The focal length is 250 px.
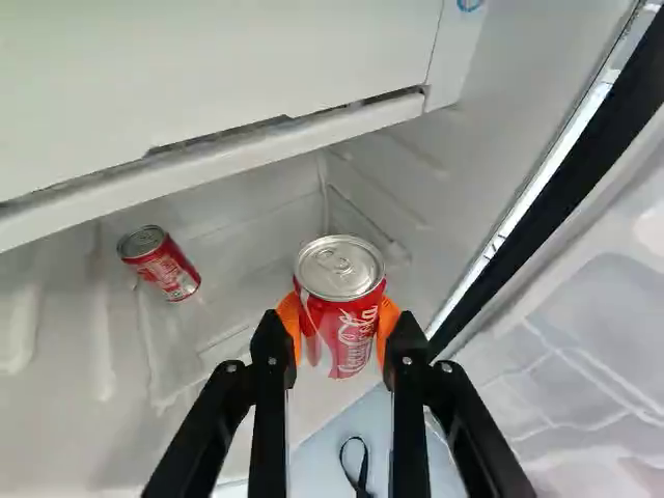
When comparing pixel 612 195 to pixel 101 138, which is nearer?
pixel 101 138

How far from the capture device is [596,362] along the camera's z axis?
0.204m

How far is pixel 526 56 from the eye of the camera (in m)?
0.180

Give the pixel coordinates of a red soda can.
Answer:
(340, 311)

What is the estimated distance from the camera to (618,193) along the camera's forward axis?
153 mm

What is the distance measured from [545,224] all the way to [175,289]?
0.441 meters

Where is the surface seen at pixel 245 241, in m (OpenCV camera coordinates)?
(-0.205, -0.038, 0.536)

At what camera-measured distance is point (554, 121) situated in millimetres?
187

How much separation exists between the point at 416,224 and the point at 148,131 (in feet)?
1.045

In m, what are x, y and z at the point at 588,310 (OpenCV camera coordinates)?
(0.193, 0.040, 0.190)

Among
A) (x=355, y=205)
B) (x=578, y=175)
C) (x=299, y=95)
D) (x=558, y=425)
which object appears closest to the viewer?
(x=299, y=95)

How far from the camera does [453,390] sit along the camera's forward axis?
0.112m

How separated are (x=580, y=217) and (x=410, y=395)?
0.201 m

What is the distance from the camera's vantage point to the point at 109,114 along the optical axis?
0.363 feet

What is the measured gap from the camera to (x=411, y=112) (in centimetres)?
21.5

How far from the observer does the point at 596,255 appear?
0.167 meters

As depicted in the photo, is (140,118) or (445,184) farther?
(445,184)

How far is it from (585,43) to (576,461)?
398 mm
